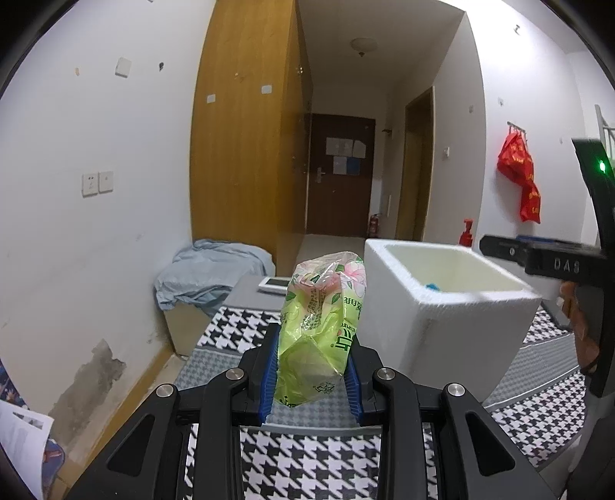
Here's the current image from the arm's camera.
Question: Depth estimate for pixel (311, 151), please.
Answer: ~3.52 meters

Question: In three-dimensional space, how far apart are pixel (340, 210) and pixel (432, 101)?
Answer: ~2.44 meters

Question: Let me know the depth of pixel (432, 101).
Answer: ~1.58 meters

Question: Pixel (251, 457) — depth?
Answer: ~0.17 meters

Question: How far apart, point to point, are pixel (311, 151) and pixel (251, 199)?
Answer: ~2.64 meters

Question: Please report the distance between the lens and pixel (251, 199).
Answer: ~1.36 meters

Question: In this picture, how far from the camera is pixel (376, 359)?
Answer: ~0.09 meters

